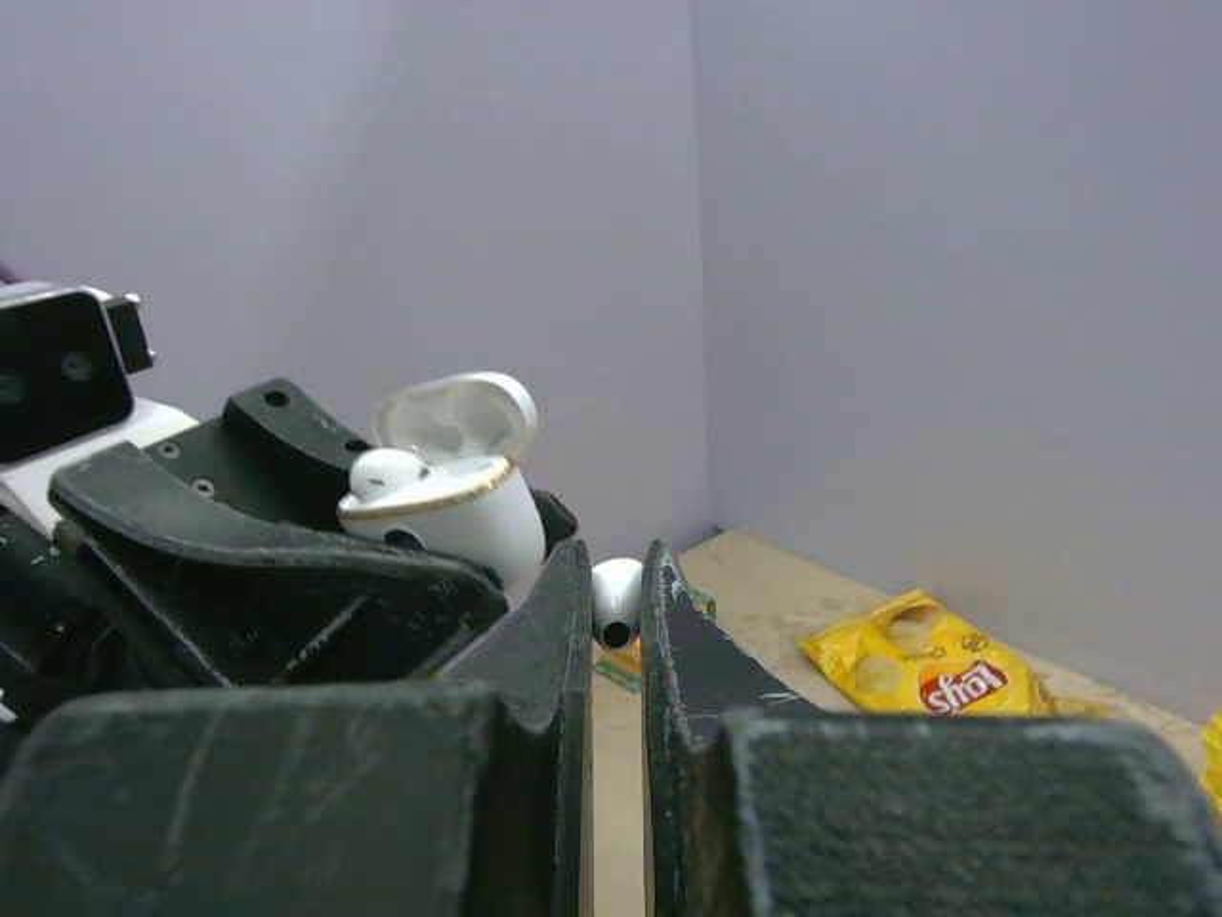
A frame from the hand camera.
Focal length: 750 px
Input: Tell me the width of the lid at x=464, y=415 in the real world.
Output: 0.8 inches.
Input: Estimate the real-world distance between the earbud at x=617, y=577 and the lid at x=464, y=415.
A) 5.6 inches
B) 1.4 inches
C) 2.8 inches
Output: C
